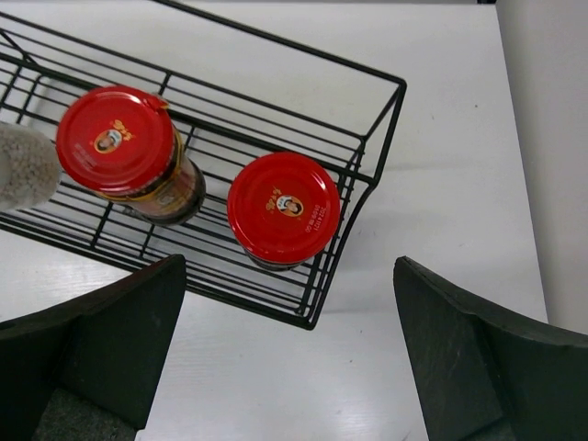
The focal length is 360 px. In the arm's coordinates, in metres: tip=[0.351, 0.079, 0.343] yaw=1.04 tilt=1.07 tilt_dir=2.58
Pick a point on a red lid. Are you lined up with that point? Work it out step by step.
Red lid: at (115, 133)
Spot straight below the gripper: (284, 281)
Offset right in the picture ≈ -0.100 m
Offset up in the picture ≈ 0.077 m
Picture right, in the arm's axes = (cos(yaw), sin(yaw)) = (cos(1.04), sin(1.04)) = (0.506, 0.862)
Picture up, in the arm's axes = (-sin(yaw), cos(yaw)) = (-0.862, 0.506)
Move = offset right × picture right + offset up × picture up = -0.100 × (0.506, 0.862) + 0.077 × (-0.862, 0.506) = (-0.117, -0.047) m
New position = tip + move = (0.351, 0.079) + (-0.117, -0.047) = (0.234, 0.032) m
Length of the move = √((-0.117)² + (-0.047)²) = 0.126 m
Lined up (within 0.02 m)? 0.126 ≥ 0.02, so no
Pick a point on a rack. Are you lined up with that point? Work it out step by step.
Rack: at (74, 220)
Spot straight below the gripper: (284, 281)
Offset right in the picture ≈ -0.272 m
Offset up in the picture ≈ 0.074 m
Picture right, in the arm's axes = (cos(yaw), sin(yaw)) = (cos(1.04), sin(1.04)) = (0.506, 0.862)
Picture up, in the arm's axes = (-sin(yaw), cos(yaw)) = (-0.862, 0.506)
Move = offset right × picture right + offset up × picture up = -0.272 × (0.506, 0.862) + 0.074 × (-0.862, 0.506) = (-0.201, -0.197) m
New position = tip + move = (0.351, 0.079) + (-0.201, -0.197) = (0.150, -0.118) m
Length of the move = √((-0.201)² + (-0.197)²) = 0.281 m
Lined up (within 0.02 m)? 0.281 ≥ 0.02, so no
